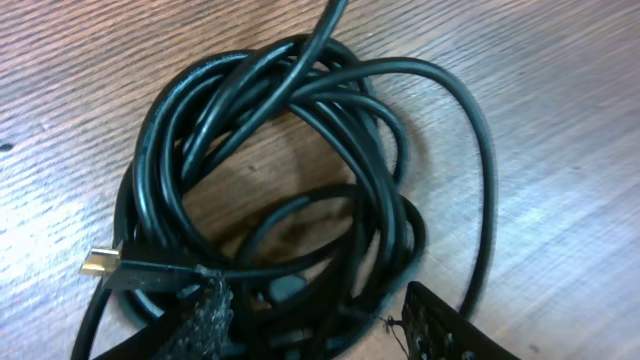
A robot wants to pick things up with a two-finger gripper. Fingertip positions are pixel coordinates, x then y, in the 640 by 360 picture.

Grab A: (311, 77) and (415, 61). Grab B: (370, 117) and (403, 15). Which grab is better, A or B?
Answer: B

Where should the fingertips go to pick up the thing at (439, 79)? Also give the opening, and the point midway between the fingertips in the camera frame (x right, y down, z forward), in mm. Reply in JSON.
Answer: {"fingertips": [[394, 122], [406, 18]], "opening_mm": 45, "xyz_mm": [35, -48, 142]}

